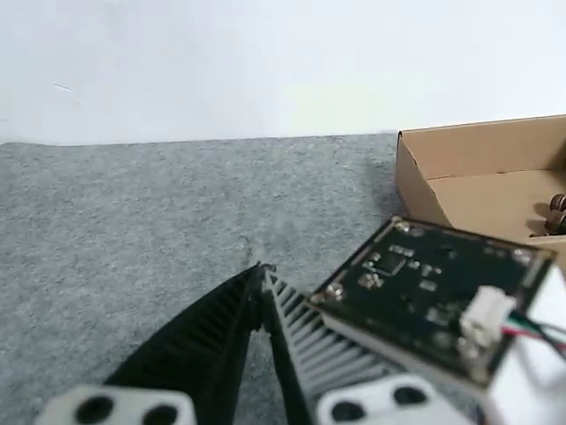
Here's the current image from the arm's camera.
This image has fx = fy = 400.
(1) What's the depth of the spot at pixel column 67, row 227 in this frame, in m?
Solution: ~0.363 metres
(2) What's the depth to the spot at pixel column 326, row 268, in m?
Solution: ~0.286 metres
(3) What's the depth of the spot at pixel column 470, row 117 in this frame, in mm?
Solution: ~425 millimetres
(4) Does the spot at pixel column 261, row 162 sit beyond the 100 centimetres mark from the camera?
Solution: No
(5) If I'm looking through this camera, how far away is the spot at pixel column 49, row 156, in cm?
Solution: ~48.7 centimetres
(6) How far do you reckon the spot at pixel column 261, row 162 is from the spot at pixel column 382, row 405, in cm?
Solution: ~36.3 centimetres
